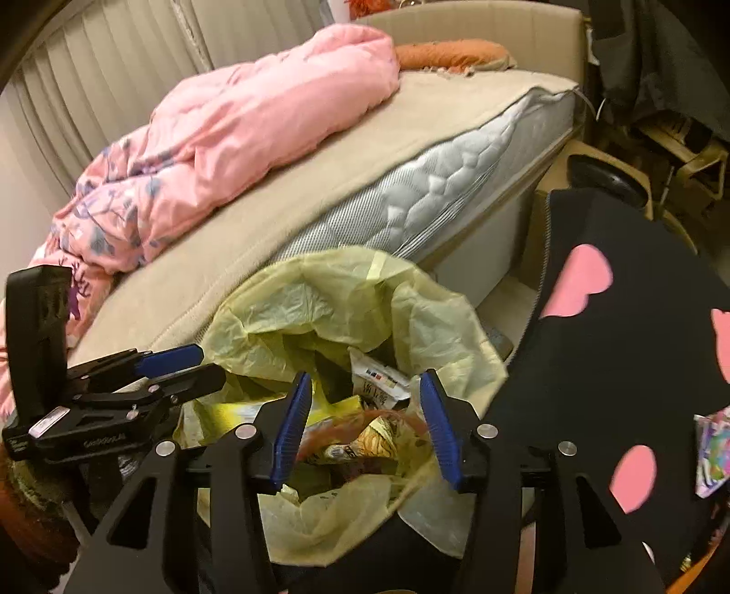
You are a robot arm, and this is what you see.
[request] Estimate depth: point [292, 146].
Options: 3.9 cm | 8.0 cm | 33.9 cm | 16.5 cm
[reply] 33.9 cm
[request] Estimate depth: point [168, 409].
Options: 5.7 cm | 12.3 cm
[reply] 12.3 cm
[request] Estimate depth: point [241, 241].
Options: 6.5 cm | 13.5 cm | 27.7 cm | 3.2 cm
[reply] 27.7 cm
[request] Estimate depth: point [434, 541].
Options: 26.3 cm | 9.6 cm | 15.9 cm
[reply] 9.6 cm
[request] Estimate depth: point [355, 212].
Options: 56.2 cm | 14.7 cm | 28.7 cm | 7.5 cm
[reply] 28.7 cm
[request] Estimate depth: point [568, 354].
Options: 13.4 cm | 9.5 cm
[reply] 13.4 cm
